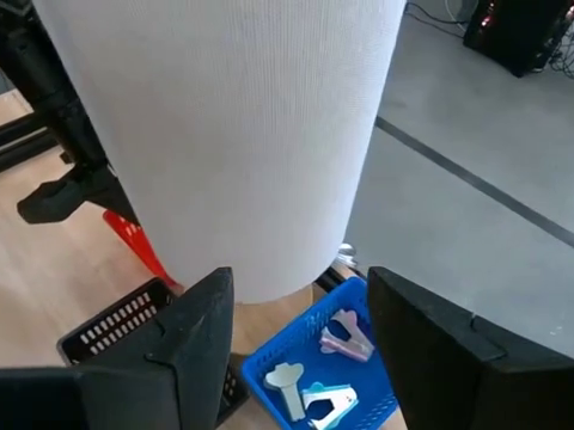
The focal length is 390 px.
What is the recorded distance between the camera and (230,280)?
0.318 ft

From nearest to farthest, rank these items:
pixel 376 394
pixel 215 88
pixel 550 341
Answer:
pixel 215 88 < pixel 376 394 < pixel 550 341

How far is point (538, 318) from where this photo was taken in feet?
4.504

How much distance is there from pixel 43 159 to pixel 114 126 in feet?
1.638

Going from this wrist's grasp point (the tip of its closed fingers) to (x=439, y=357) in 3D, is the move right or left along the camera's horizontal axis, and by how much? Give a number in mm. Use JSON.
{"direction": "right", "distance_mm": 22}

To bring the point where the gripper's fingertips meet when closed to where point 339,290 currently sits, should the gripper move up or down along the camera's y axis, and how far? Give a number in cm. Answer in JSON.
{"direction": "down", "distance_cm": 5.9}

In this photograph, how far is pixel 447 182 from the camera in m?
1.752

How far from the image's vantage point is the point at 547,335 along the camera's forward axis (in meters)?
1.335

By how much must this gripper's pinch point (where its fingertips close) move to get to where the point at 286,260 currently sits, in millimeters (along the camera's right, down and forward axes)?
(-6, 9, 123)

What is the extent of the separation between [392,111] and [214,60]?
2.076m

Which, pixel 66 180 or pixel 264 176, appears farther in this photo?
pixel 66 180

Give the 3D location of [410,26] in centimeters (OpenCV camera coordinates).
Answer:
(83.4, -127.6, 265.2)

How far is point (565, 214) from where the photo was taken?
5.500ft

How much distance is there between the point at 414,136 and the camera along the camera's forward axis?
6.344ft

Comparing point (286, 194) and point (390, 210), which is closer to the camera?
point (286, 194)

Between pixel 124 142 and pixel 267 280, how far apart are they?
4.82 inches

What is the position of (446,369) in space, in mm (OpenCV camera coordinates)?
(28, 27, 69)

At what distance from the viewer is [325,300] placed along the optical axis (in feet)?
1.279

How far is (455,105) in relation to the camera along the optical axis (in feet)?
6.930

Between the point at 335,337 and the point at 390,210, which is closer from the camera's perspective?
the point at 335,337

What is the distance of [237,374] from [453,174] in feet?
5.508

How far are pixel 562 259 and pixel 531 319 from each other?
1.084 feet

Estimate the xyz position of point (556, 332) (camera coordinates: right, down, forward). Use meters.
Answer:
(0.910, 0.399, 1.343)

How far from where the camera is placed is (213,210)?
185 millimetres

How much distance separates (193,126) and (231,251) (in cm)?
8.8

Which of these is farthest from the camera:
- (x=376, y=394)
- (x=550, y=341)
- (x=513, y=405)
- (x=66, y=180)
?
(x=550, y=341)

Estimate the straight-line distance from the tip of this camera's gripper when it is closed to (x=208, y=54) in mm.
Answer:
77
